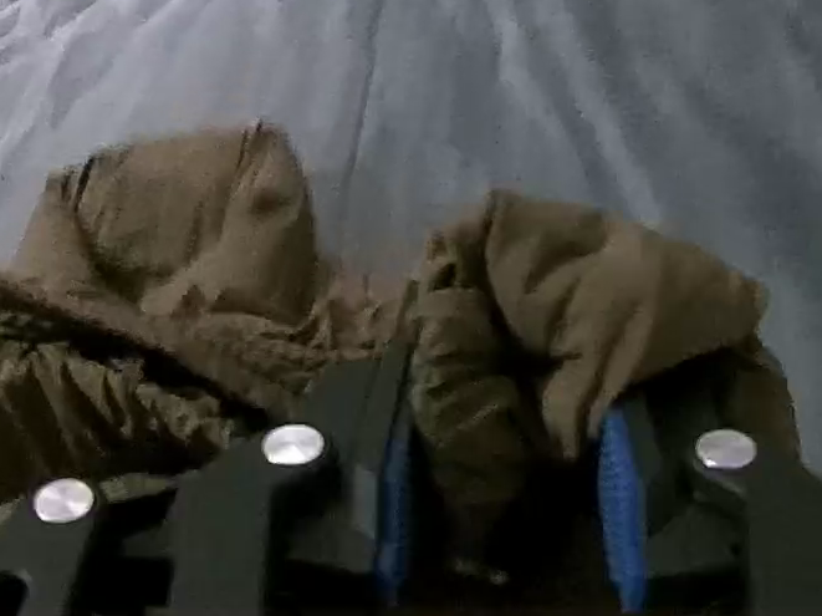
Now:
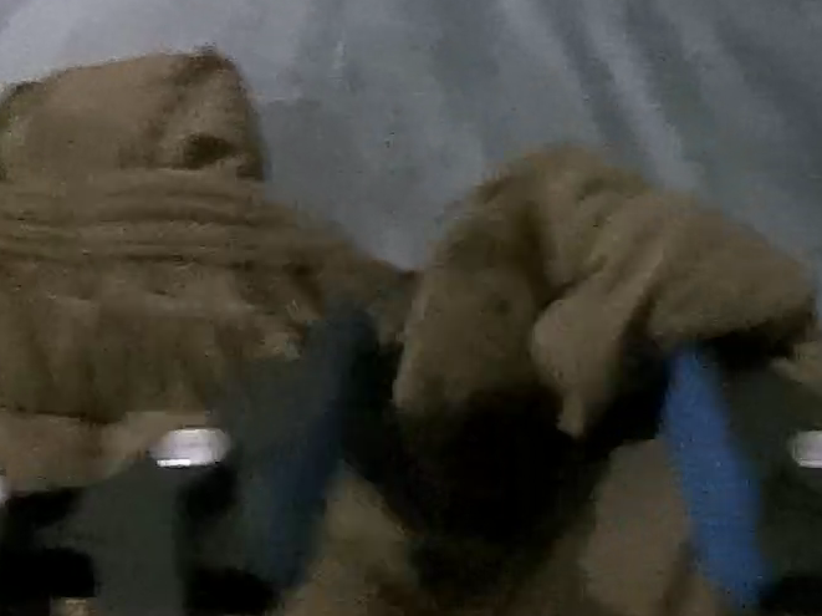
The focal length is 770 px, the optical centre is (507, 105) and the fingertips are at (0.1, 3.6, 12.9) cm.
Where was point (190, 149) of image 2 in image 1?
[255, 205]
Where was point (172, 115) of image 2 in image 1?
[239, 176]
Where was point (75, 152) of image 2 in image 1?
[155, 208]
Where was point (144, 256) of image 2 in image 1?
[218, 302]
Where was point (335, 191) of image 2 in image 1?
[372, 240]
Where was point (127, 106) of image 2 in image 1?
[200, 169]
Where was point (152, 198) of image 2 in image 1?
[225, 247]
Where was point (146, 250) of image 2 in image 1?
[220, 296]
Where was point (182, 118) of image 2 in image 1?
[247, 179]
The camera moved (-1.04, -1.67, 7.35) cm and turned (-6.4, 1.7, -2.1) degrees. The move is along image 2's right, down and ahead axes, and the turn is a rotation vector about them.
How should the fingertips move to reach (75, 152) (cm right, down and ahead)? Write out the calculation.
Same point in image 1: (155, 208)
Lens distortion: too large to triangulate
Depth ≈ 30.3 cm
Right of the camera ≈ -19.3 cm
Down from the camera ≈ 2.1 cm
Offset = (right, down, depth) - fingertips = (-19.3, 2.1, 30.3) - (0.1, 3.6, 12.9) = (-19.4, -1.5, 17.4) cm
Between the fingers? no
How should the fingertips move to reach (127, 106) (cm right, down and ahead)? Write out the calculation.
Same point in image 1: (200, 169)
Lens distortion: too large to triangulate
Depth ≈ 30.7 cm
Right of the camera ≈ -16.6 cm
Down from the camera ≈ 0.0 cm
Offset = (right, down, depth) - fingertips = (-16.6, 0.0, 30.7) - (0.1, 3.6, 12.9) = (-16.7, -3.6, 17.8) cm
Between the fingers? no
